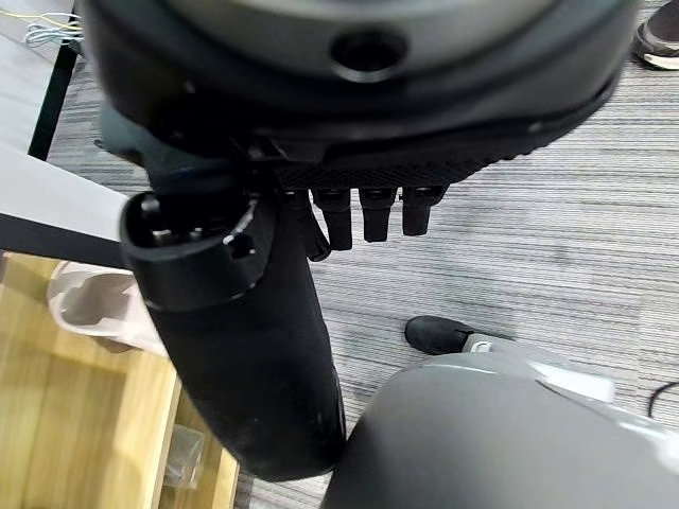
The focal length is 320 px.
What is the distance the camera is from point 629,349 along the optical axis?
515 millimetres

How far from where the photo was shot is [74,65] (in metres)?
0.963

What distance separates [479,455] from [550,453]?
0.063 feet

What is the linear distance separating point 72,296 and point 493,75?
1.586 ft

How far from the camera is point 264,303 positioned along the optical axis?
0.213ft

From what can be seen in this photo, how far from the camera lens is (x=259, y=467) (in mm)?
91

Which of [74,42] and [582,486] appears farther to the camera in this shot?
[74,42]

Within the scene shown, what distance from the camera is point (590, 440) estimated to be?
0.083 m

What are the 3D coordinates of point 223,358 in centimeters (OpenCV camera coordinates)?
(-2.5, 2.0, 6.8)

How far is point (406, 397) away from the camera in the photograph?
96mm

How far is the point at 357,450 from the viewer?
93 millimetres

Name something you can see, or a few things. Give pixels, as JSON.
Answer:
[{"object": "floor", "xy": [551, 264]}]

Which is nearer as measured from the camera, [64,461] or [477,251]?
[64,461]

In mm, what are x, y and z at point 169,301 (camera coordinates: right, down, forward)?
(-32, 7, 60)

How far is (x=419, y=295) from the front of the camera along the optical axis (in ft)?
1.974

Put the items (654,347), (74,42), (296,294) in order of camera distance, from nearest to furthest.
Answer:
(296,294) < (654,347) < (74,42)

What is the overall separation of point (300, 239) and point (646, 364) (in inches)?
26.68

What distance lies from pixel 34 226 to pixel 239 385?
284 millimetres
